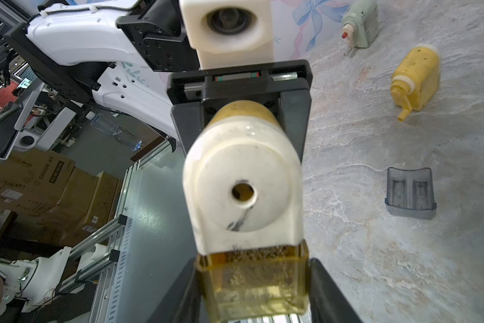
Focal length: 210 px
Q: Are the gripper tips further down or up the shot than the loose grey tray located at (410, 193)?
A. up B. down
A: B
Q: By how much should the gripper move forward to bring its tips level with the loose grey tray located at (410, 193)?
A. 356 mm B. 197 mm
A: B
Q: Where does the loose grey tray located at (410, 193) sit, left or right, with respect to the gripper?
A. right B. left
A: A
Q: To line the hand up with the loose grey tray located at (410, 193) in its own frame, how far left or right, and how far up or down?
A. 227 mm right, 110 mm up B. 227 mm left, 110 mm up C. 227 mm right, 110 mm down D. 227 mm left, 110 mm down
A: C
